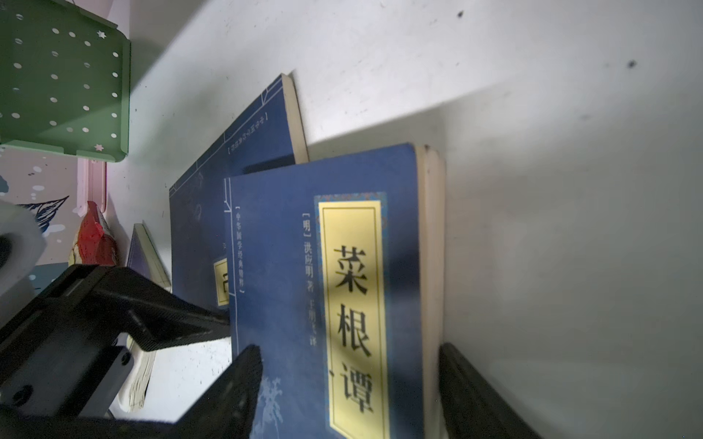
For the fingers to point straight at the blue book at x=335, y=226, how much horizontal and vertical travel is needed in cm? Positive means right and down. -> (-0.6, -4.1)
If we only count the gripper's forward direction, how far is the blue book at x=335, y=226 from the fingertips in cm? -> 2.4
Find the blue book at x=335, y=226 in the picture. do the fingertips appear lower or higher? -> lower
